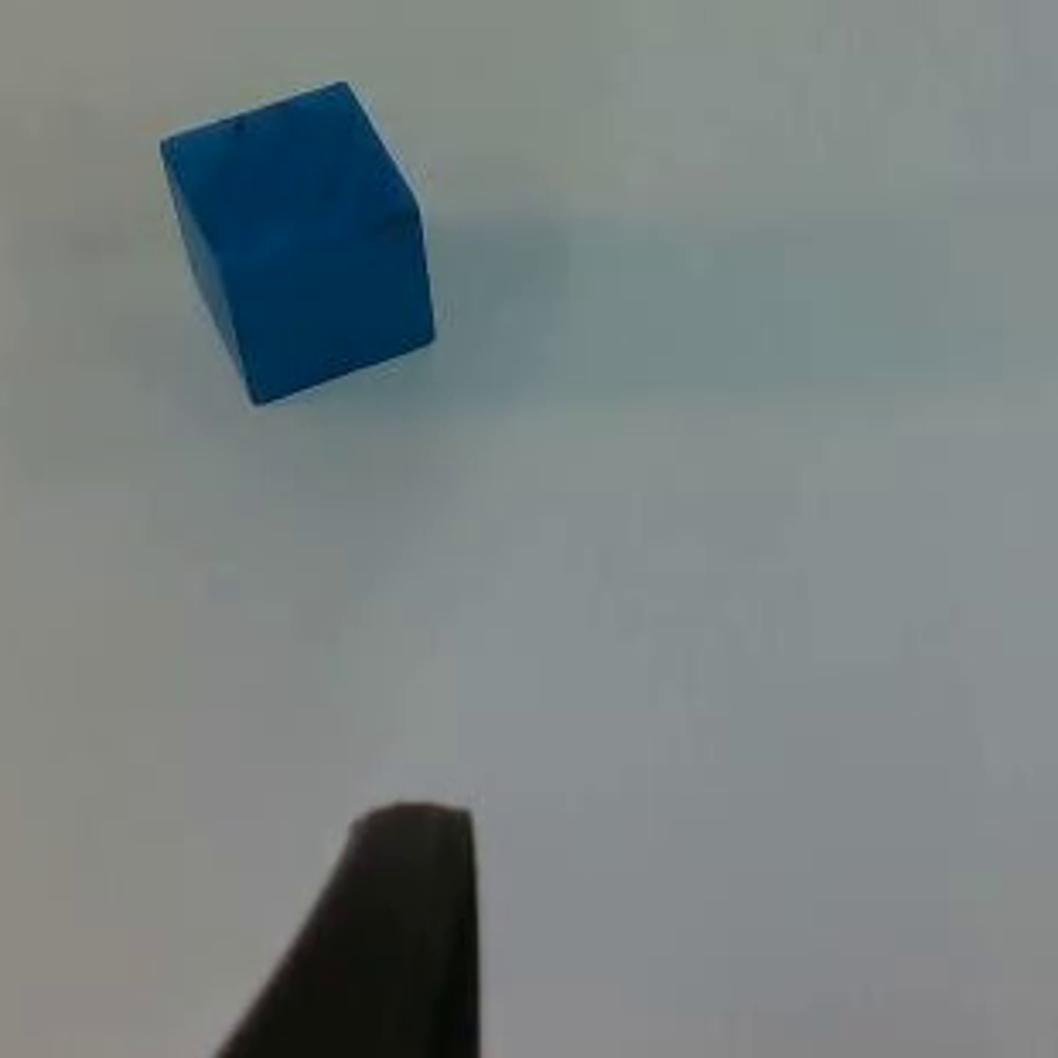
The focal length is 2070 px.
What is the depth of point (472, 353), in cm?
51.6
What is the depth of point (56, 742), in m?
0.45
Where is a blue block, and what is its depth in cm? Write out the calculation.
Location: (298, 240)
Opposite edges: (262, 108), (351, 373)
Size in the image = √((351 - 262)² + (373 - 108)²) = 280 px
Real size ≈ 6.8 cm
Depth = focal length × real size / size in the image = 2070 × 6.8 / 280 = 50.3 cm
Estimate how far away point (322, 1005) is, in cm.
9.1
